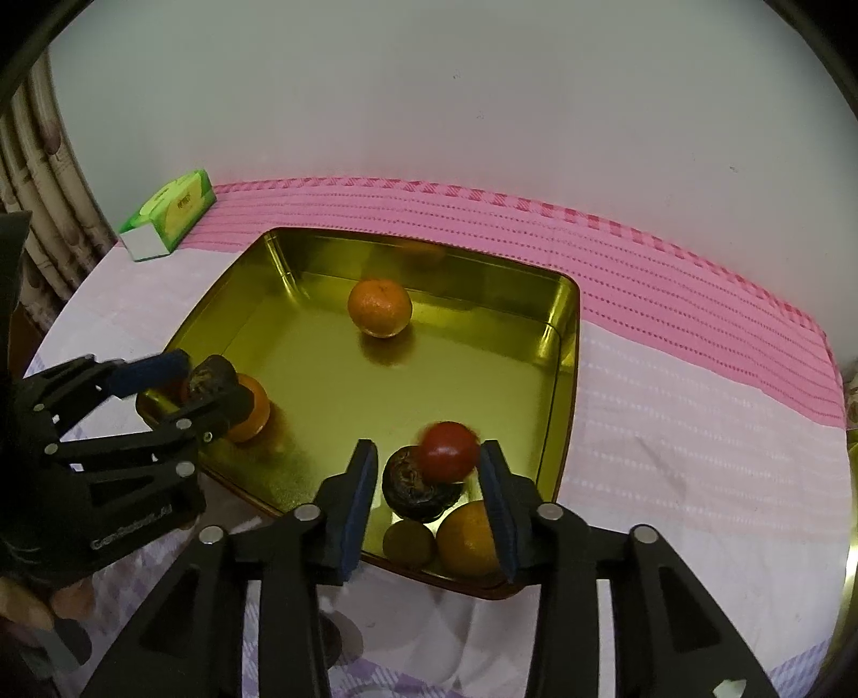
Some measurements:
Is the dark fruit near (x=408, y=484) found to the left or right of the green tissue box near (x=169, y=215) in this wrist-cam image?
right
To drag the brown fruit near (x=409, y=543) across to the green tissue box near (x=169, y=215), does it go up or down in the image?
up
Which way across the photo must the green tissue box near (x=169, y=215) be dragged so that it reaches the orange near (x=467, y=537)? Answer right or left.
right
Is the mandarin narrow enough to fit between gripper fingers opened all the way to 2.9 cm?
no
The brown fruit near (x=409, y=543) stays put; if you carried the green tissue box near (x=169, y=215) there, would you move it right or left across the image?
right
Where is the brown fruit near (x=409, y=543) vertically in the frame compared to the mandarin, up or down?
down
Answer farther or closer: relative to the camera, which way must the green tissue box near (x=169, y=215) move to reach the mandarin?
closer
